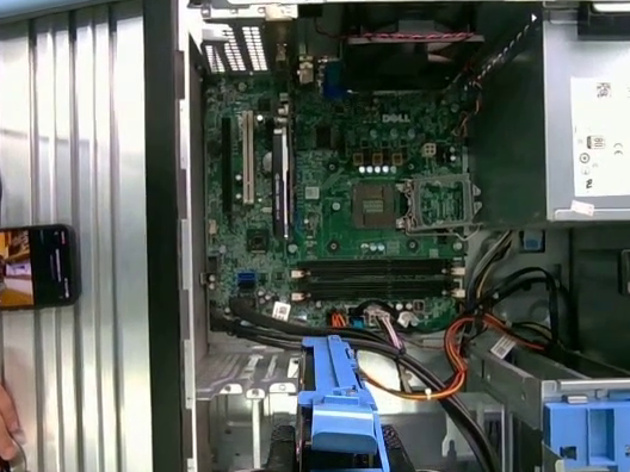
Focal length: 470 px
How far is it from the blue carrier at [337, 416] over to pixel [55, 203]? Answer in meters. About 0.431 meters.
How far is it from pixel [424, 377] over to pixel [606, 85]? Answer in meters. About 0.245 meters.
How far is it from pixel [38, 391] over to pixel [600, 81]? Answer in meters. About 0.549 meters.
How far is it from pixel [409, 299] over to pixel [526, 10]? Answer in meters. About 0.250 meters.
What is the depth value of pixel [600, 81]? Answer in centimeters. About 31.6 centimeters.
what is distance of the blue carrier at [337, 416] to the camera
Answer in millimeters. About 133 millimeters.
